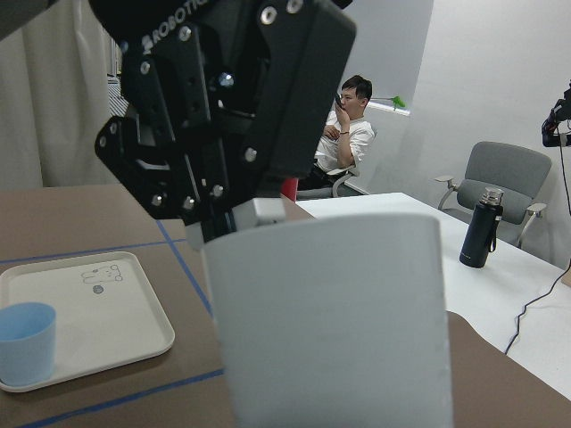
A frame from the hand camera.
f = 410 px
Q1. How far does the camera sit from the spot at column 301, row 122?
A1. 14.9 cm.

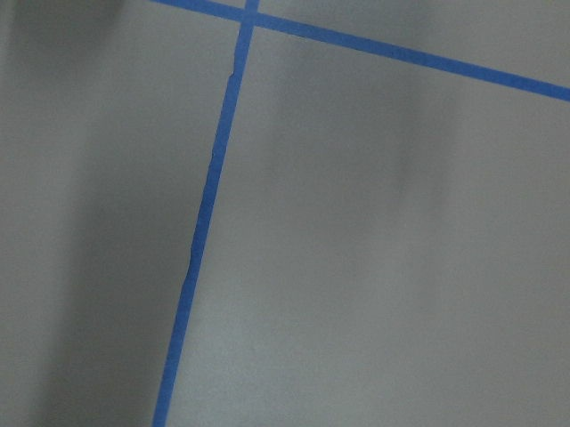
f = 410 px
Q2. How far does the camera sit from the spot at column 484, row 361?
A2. 31.7 cm.

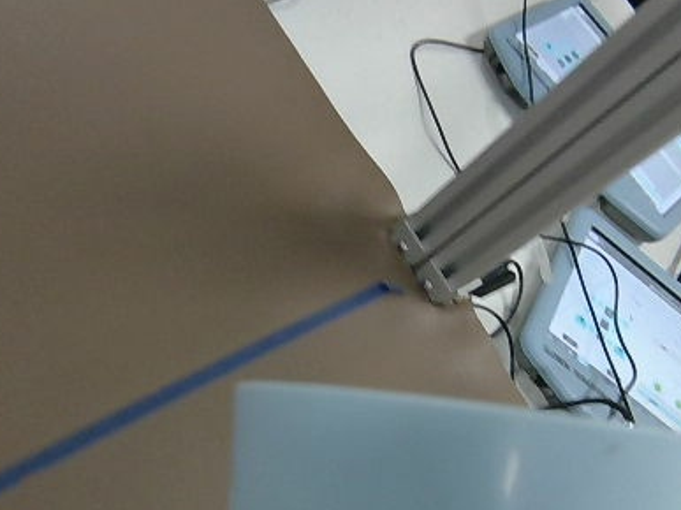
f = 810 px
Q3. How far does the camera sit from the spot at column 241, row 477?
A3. 12.5 cm.

